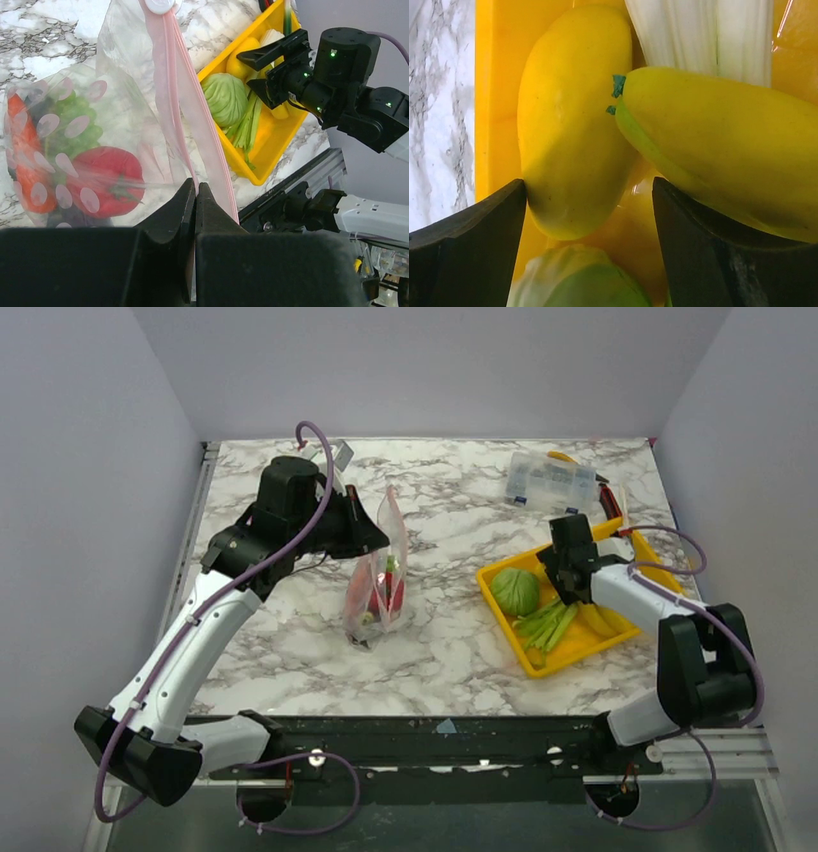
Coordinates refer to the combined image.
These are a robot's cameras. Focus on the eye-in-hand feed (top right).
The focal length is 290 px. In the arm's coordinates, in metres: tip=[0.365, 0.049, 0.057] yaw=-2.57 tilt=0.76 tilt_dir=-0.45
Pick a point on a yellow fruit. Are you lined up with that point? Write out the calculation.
Yellow fruit: at (572, 132)
Spot straight below the gripper: (588, 185)
Offset right in the image ≈ 0.003 m
Offset up in the image ≈ 0.033 m
Image right, in the arm's axes = (cos(yaw), sin(yaw)) = (cos(-2.57), sin(-2.57)) = (-0.841, -0.541)
Image up, in the arm's axes = (-sin(yaw), cos(yaw)) = (0.541, -0.841)
Move = offset right × image right + offset up × image up = 0.003 × (-0.841, -0.541) + 0.033 × (0.541, -0.841) = (0.015, -0.029) m
Target = tip + move = (0.365, 0.049) + (0.015, -0.029) = (0.380, 0.020) m
Distance to move = √(0.015² + (-0.029)²) = 0.033 m
Lined up (within 0.02 m)? 0.033 ≥ 0.02, so no
